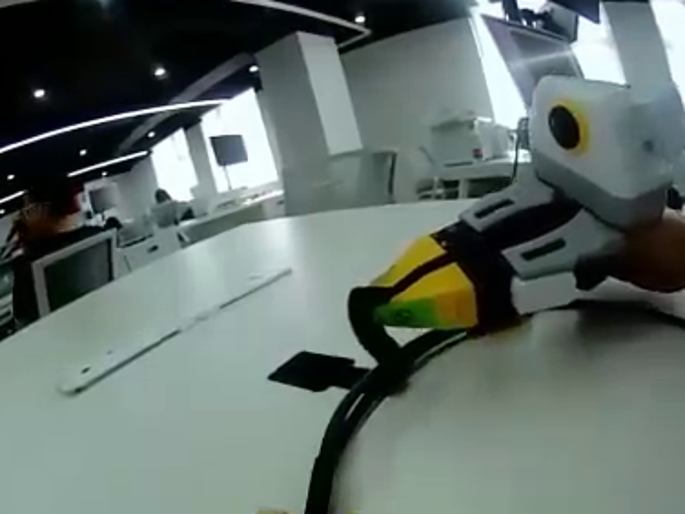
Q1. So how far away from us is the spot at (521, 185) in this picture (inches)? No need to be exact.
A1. 8

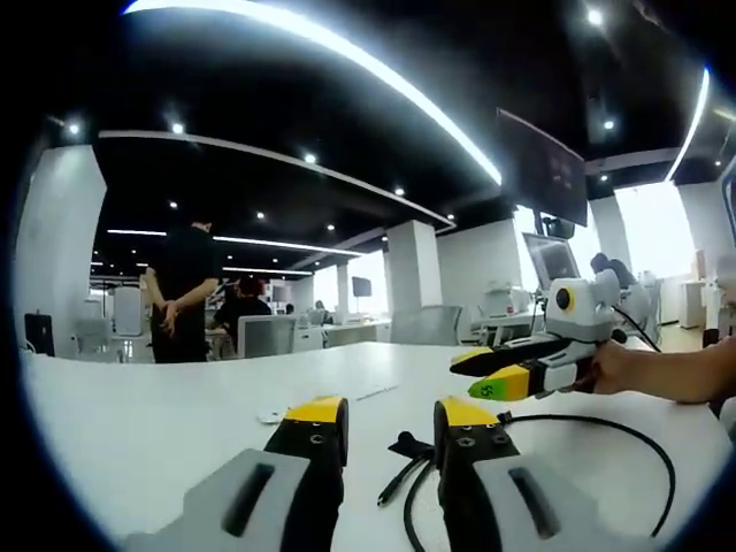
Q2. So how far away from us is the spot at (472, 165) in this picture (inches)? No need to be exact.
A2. 121

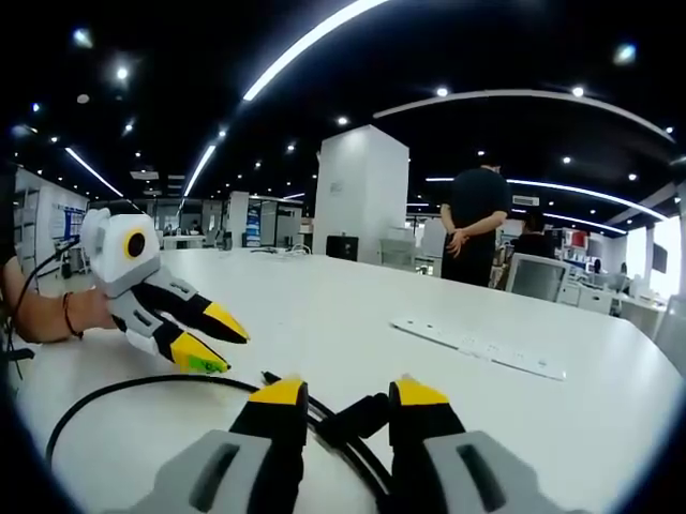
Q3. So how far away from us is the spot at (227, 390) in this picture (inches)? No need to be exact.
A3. 6

